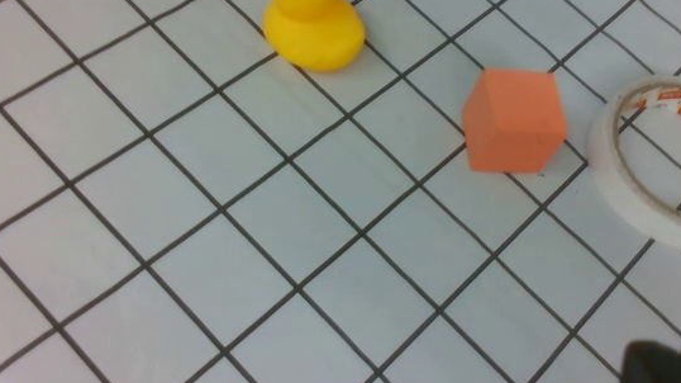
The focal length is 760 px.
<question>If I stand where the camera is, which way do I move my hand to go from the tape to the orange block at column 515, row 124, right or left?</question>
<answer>left</answer>
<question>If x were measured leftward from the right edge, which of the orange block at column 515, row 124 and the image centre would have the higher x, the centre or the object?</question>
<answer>the centre</answer>
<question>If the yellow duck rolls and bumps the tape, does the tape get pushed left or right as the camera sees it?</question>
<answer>right</answer>
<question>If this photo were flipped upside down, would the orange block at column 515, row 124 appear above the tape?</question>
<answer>no</answer>
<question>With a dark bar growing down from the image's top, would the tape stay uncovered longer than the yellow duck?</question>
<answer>yes</answer>
